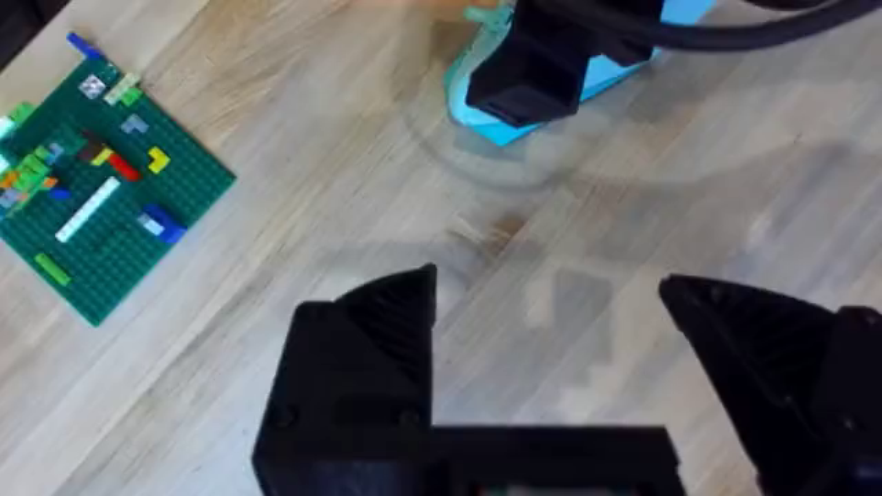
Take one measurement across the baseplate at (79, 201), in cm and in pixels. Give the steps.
True span ≈ 16.0 cm
Endpoints: (24, 260), (164, 112)
Apparent span = √((164 - 24)² + (260 - 112)²) = 204 px
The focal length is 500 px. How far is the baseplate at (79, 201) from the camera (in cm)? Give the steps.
Depth = focal length · true span / apparent span = 500 · 16.0 / 204 = 39.2 cm
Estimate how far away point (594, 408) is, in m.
0.385
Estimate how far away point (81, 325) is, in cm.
39.4
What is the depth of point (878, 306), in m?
0.395
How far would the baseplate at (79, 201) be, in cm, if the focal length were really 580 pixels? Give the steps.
Depth = focal length · true span / apparent span = 580 · 16.0 / 204 = 45.5 cm
